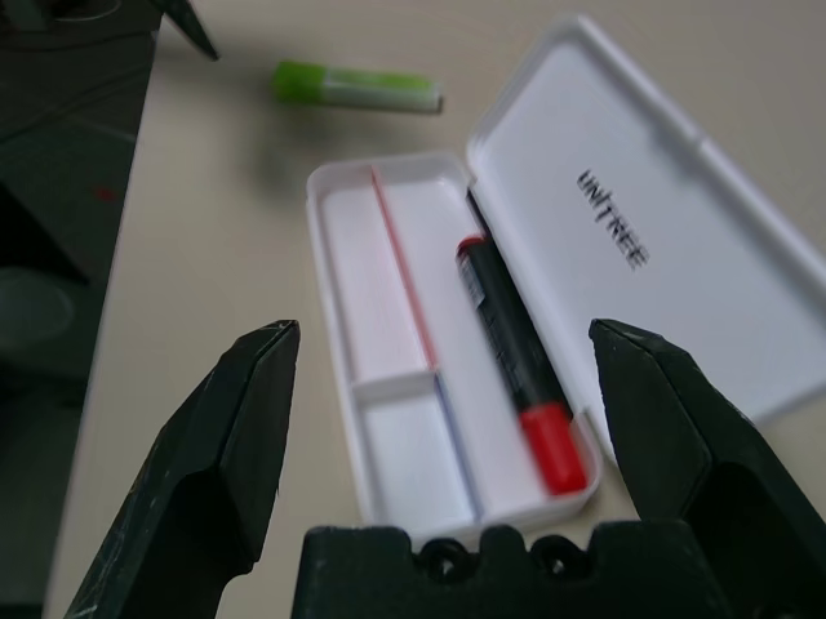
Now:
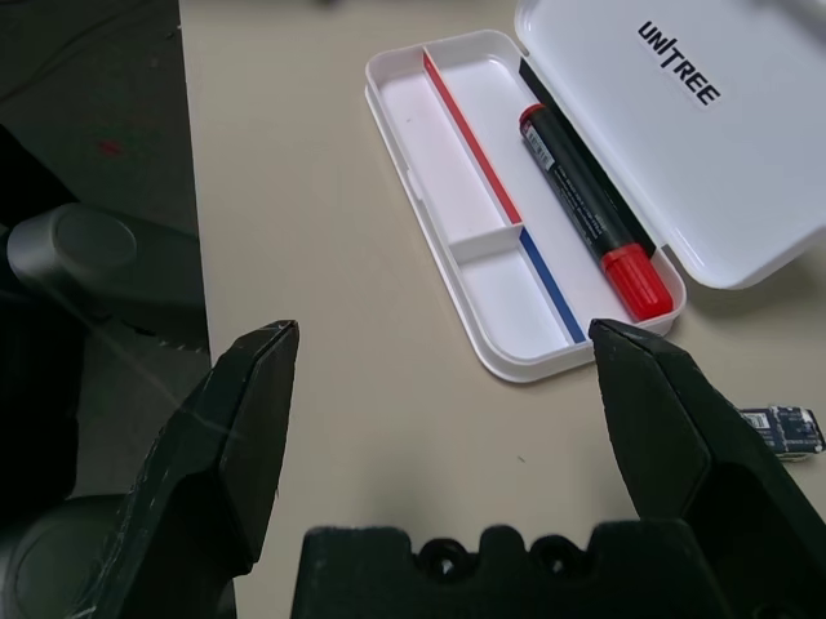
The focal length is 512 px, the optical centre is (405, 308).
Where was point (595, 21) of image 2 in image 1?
[538, 161]
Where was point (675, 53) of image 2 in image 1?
[608, 208]
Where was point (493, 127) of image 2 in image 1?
[429, 253]
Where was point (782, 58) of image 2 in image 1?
[706, 236]
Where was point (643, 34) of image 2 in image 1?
[582, 182]
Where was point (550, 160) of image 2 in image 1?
[480, 297]
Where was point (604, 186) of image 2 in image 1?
[530, 335]
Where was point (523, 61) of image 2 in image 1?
[468, 189]
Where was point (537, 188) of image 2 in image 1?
[464, 327]
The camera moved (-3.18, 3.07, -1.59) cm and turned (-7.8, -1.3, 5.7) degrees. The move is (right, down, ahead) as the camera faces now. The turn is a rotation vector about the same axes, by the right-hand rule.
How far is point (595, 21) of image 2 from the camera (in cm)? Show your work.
Match in image 1: (538, 161)
Lens distortion: small
With the camera's turn undone = (538, 161) rotated by (7.8, 1.3, -5.7) degrees = (538, 67)
Parallax in x = 538 - 595 = -57 px
Pixels from centre = 538 - 405 = 133 px
Depth = (focal length * move right - pixels from centre * move ahead) / parallax = (512 * (-3.18) - 133 * (-1.59)) / (-57) = (-1628.16 - (-211.47)) / (-57) = -1416.69 / (-57) = 24.9 cm
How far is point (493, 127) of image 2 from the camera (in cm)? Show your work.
Match in image 1: (429, 253)
Lens distortion: small
With the camera's turn undone = (429, 253) rotated by (7.8, 1.3, -5.7) degrees = (432, 178)
Parallax in x = 432 - 493 = -61 px
Pixels from centre = 432 - 405 = 27 px
Depth = (focal length * move right - pixels from centre * move ahead) / parallax = (512 * (-3.18) - 27 * (-1.59)) / (-61) = (-1628.16 - (-42.93)) / (-61) = -1585.23 / (-61) = 26.0 cm
